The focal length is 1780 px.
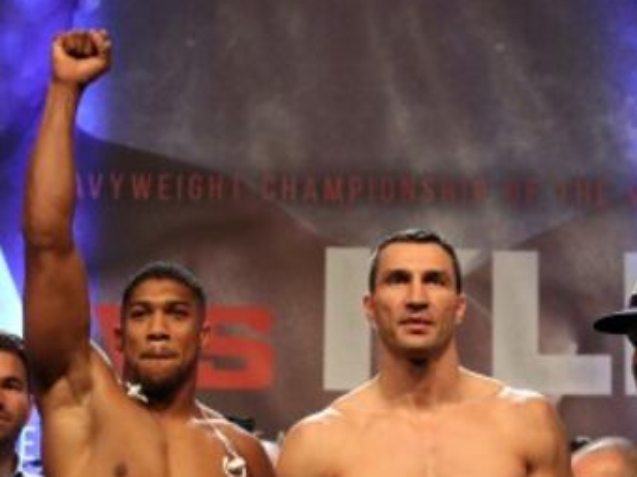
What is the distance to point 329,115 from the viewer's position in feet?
22.2

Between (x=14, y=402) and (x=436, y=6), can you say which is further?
(x=436, y=6)

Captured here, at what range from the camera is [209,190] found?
6.69m

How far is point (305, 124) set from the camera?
6.75 m

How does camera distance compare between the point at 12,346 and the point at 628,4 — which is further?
the point at 628,4

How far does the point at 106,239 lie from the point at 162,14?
35.5 inches

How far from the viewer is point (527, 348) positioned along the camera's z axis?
21.7 feet

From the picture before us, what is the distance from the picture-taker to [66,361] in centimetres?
362

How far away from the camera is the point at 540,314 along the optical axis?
261 inches

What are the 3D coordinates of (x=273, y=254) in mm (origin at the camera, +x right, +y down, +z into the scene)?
(-169, 60, 6656)

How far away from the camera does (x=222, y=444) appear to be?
3740 millimetres

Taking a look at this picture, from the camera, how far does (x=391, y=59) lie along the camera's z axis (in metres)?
6.82

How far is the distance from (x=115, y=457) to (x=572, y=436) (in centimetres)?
320

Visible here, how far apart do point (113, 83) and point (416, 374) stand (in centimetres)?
341

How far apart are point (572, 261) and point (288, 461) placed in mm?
3316

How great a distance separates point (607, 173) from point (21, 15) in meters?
2.31

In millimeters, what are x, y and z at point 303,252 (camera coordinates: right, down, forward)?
(-56, 53, 6665)

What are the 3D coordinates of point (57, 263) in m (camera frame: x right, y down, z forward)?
(-0.51, 0.05, 3.48)

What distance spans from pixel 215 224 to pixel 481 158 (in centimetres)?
104

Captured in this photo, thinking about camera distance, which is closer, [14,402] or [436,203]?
[14,402]

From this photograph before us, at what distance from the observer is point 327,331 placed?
260 inches
